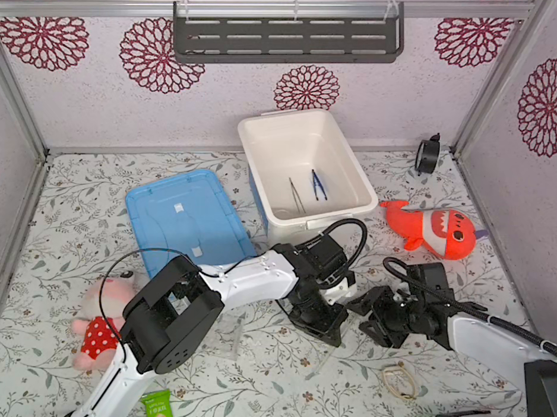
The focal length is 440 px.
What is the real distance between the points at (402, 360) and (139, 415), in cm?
51.4
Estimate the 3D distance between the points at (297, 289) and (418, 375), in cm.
35.7
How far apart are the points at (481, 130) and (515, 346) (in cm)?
82.2
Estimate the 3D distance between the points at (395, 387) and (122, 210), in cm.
71.8
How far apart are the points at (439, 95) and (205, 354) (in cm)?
87.3
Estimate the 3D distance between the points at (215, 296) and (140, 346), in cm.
11.8
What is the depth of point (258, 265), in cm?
64.8
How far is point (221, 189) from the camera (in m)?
1.155
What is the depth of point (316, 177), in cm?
117.2
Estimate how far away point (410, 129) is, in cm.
126.0
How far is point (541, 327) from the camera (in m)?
0.968
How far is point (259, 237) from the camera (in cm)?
105.8
